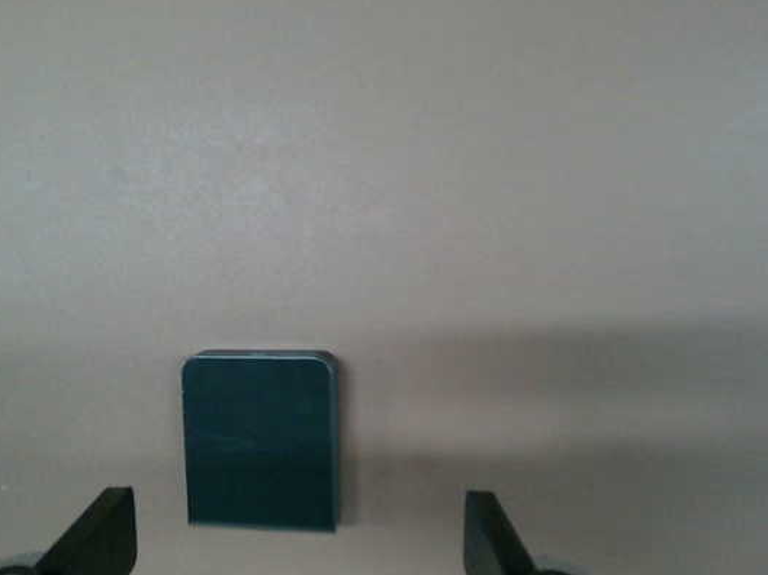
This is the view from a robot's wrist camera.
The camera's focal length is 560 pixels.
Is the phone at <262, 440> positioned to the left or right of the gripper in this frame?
Left, judging by the image.

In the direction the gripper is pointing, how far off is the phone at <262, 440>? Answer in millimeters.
Something like 93 mm.

